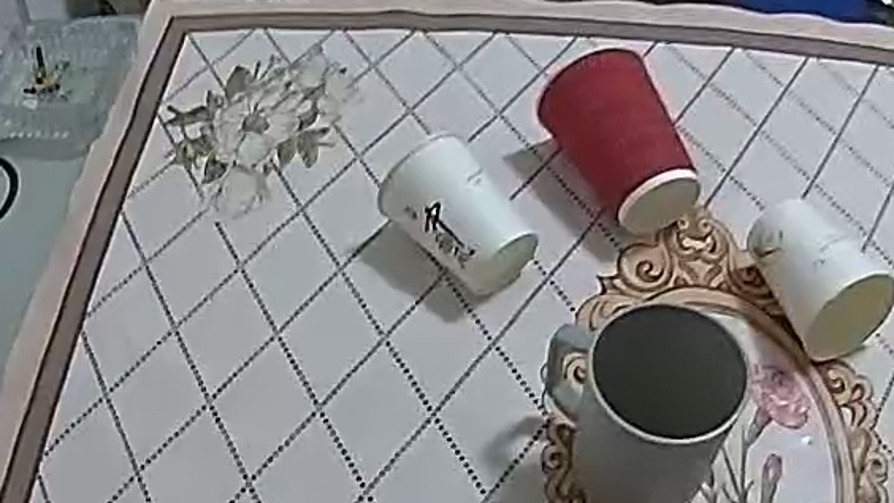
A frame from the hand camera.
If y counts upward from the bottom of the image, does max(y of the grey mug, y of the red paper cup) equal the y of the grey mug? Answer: no
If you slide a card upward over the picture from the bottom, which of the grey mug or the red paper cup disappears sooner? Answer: the grey mug
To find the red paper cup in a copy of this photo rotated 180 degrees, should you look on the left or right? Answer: left
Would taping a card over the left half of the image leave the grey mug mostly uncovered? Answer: yes
